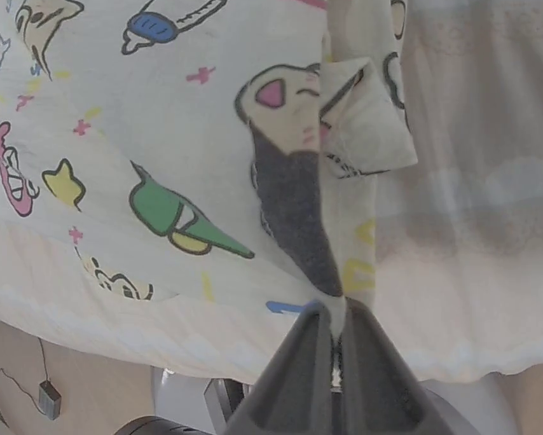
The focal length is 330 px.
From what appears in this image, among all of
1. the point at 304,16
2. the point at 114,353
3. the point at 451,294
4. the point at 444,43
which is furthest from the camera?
the point at 114,353

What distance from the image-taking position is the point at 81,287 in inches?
8.49

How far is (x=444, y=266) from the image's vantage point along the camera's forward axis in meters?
0.118

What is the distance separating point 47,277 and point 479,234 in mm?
280

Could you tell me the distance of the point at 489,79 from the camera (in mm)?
93

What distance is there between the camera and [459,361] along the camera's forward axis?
0.132 meters

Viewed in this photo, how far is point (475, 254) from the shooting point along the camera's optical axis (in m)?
0.112

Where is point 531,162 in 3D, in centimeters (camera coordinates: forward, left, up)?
(9.4, -9.3, 1.5)

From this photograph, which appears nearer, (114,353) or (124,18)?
(124,18)

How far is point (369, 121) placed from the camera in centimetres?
7.9

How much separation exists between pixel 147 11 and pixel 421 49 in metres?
0.102

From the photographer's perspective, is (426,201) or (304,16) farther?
(426,201)

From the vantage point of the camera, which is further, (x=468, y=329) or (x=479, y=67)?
(x=468, y=329)

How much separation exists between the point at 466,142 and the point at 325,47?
65 mm

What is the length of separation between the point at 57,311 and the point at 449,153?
0.286 meters

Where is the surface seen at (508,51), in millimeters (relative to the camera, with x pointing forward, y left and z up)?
(88, -84, 56)

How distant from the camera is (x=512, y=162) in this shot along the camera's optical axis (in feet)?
0.319

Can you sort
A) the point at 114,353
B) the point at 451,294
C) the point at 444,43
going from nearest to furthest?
the point at 444,43 < the point at 451,294 < the point at 114,353

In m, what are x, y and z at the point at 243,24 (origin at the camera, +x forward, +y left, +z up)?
(0.086, 0.010, 0.055)

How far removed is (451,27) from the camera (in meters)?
0.094

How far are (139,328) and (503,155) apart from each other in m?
0.213

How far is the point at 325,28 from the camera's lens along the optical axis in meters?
0.076

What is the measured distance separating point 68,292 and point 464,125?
26.3cm
